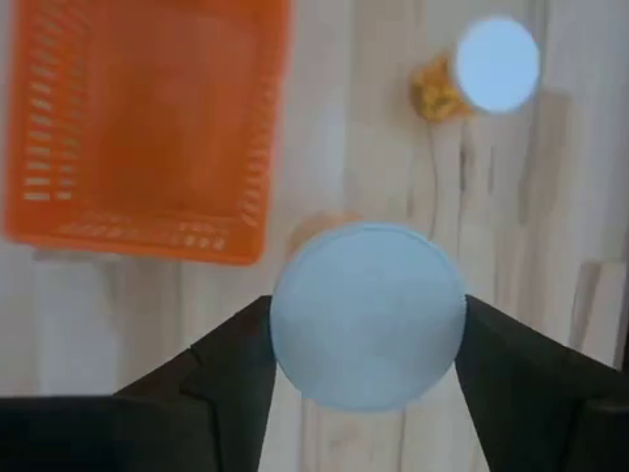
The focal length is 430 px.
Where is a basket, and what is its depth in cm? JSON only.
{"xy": [148, 74], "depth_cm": 23.4}
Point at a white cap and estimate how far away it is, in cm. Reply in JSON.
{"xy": [367, 308], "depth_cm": 9.3}
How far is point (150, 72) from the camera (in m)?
0.234
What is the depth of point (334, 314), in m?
0.093
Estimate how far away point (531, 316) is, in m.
0.302
